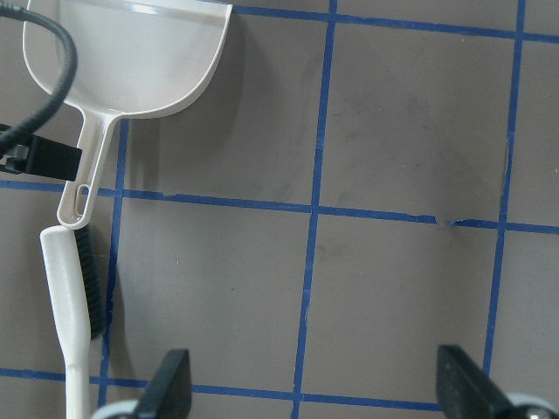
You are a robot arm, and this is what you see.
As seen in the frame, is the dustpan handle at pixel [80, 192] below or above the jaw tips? above
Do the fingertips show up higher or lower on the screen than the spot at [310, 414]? higher
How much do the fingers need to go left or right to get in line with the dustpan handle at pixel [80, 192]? left by 239 mm
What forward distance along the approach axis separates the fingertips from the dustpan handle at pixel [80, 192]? around 301 mm
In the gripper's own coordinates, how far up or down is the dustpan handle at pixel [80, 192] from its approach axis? up by 50 mm
